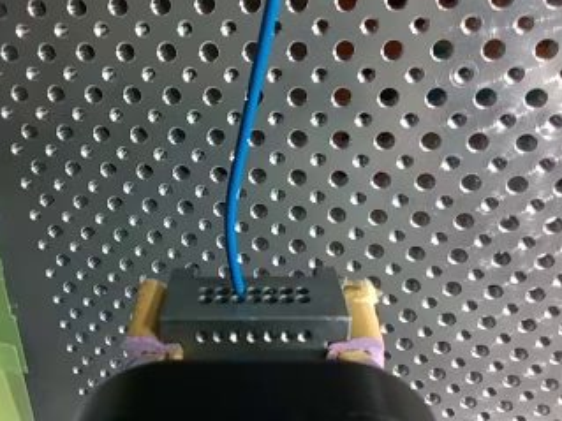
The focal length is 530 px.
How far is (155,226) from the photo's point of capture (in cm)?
28.4

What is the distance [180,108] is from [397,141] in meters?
0.102

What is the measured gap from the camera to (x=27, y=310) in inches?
12.95

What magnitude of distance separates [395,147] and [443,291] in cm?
8.4

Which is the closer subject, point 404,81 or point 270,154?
point 404,81

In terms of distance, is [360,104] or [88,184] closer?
[360,104]

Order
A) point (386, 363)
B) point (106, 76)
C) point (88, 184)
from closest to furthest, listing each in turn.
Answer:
point (106, 76) < point (88, 184) < point (386, 363)

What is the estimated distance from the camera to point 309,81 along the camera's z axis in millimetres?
237

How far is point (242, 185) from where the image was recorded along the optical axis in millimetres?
265

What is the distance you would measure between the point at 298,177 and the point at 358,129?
0.125 feet

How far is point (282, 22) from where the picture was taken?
0.226 meters

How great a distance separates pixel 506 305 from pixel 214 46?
193mm

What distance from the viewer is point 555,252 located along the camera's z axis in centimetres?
26.0

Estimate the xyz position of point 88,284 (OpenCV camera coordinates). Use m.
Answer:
(-0.115, 0.044, 0.310)

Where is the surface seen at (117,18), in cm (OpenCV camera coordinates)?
(-7.3, -8.5, 23.5)

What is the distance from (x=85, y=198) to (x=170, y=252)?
0.180 ft

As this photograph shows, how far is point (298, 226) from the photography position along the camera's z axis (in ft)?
0.895

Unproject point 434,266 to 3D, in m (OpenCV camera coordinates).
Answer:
(0.079, 0.029, 0.278)

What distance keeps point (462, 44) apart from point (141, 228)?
0.179m

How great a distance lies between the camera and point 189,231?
0.928 ft

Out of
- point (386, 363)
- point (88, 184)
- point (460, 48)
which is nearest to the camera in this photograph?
point (460, 48)

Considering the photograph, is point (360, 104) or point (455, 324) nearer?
point (360, 104)

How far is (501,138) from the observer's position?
23.8cm
